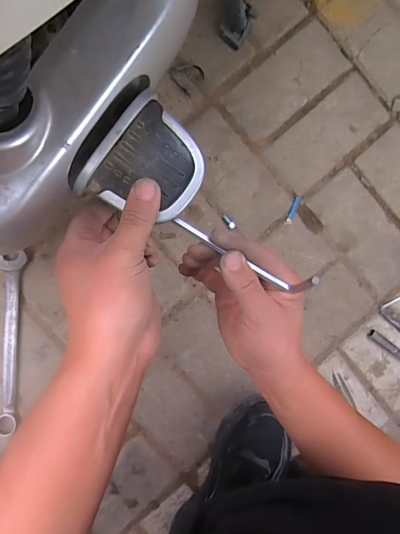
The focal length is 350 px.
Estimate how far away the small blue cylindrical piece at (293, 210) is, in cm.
52.6
